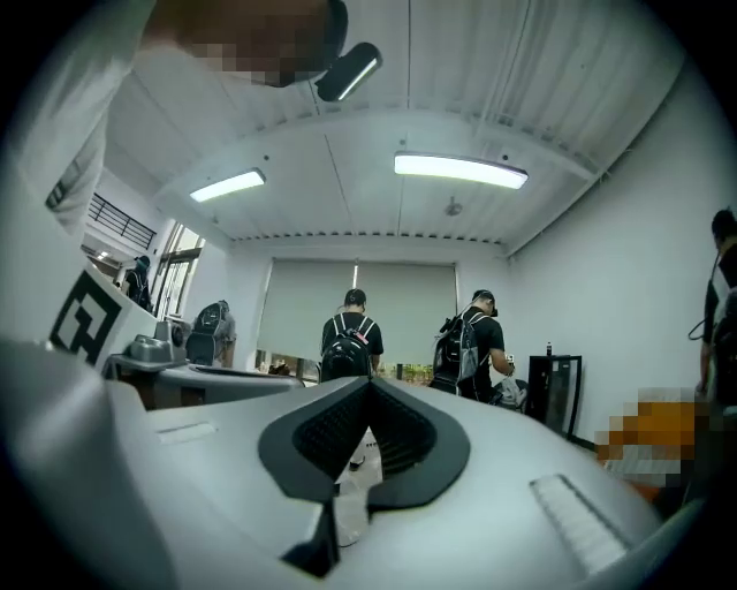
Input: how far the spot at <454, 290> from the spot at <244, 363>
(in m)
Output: 3.75 m
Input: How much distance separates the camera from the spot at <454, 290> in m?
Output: 2.67 m
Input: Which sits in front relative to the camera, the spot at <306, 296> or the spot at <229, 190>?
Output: the spot at <229, 190>
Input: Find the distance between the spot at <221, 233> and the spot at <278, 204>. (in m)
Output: 1.78 m
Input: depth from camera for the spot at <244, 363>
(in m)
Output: 2.49 m
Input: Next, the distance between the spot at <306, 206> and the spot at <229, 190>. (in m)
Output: 1.00 m
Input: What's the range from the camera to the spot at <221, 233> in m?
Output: 2.73 m
